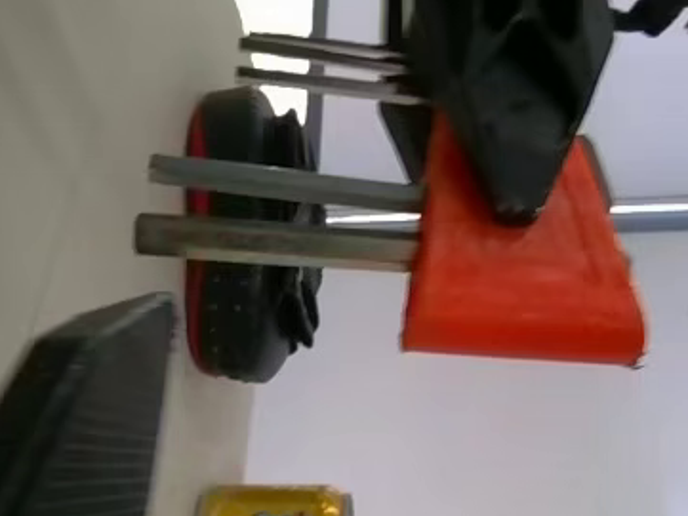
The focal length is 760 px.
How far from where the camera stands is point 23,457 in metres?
0.062

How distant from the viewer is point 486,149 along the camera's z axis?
0.095 meters

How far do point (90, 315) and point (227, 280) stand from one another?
39.4cm

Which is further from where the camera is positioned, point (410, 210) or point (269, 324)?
point (269, 324)

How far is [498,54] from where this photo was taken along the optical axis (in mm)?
97

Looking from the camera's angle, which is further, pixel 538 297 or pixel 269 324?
pixel 269 324

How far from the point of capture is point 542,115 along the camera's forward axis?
0.097 meters

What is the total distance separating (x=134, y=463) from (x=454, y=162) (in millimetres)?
56

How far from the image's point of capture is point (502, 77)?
0.097 m

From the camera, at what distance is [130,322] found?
0.088m

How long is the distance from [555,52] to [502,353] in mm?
39

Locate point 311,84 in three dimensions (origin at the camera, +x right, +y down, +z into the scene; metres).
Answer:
(-0.006, -0.033, 0.146)

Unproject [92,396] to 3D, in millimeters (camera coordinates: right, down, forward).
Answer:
(-24, 14, 72)

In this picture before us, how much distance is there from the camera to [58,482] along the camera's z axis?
0.210ft

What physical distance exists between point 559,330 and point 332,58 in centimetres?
7.2

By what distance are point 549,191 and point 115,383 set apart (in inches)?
2.26

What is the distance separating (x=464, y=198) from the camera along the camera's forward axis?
0.100m

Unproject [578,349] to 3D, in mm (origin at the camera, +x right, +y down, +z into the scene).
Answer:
(30, 12, 96)

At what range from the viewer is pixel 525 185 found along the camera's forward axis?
9.5 cm
